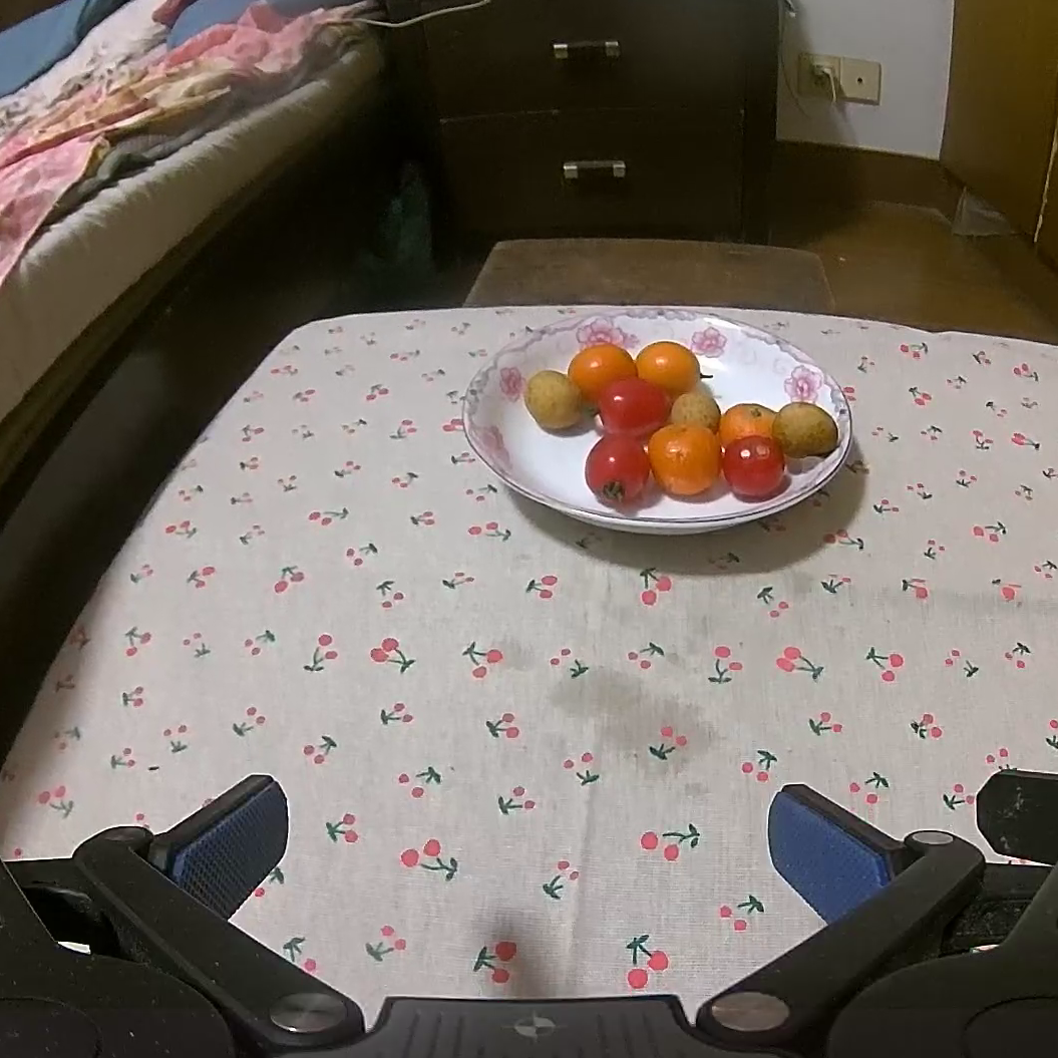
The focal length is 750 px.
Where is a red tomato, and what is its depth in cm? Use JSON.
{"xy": [616, 464], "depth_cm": 31.7}
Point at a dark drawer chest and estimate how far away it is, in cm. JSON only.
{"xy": [605, 97], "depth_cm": 89.6}
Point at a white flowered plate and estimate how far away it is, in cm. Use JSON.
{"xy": [749, 365], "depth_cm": 38.3}
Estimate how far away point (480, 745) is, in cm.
26.8
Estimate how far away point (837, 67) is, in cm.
108.7
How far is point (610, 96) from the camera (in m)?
0.89
